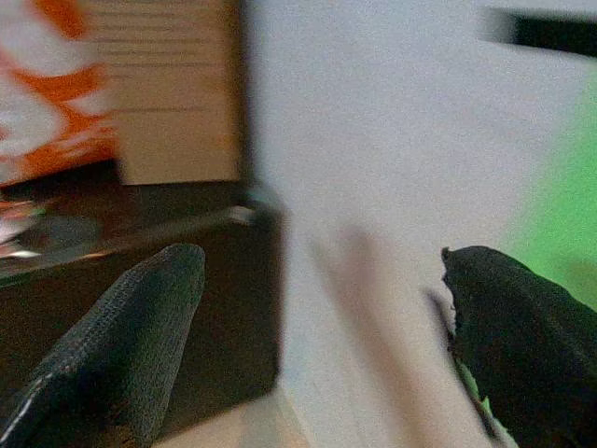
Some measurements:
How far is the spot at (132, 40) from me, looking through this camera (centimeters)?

It's about 45.4 centimeters away.

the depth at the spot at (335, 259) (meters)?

0.476 meters from the camera.

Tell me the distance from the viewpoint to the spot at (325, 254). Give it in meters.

It's roughly 0.501 meters from the lens.

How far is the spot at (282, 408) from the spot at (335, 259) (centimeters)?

approx 52.8 centimeters

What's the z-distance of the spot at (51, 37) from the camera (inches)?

It's 18.9 inches away.

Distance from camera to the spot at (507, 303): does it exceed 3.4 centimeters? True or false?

true

